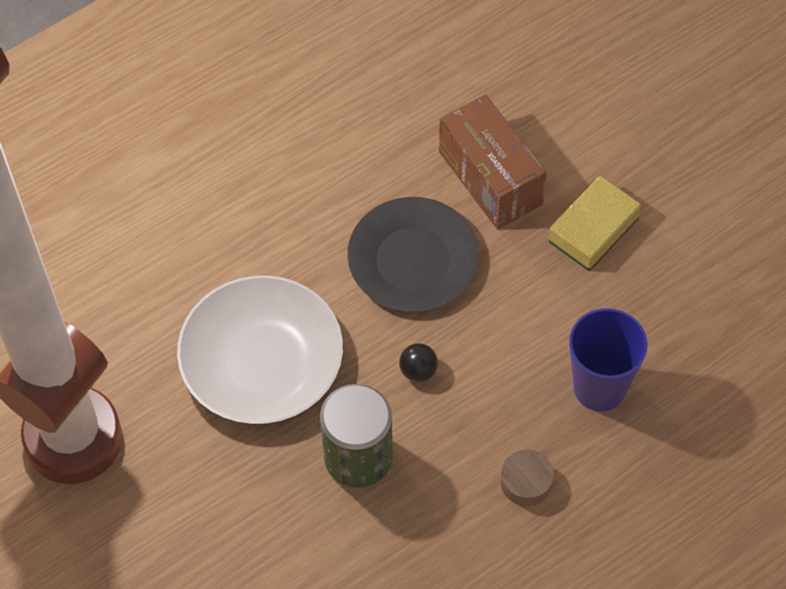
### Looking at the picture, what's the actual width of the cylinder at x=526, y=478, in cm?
I'd put it at 6 cm.

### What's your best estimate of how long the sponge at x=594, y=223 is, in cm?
Roughly 10 cm.

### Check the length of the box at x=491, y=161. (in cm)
14 cm, roughly.

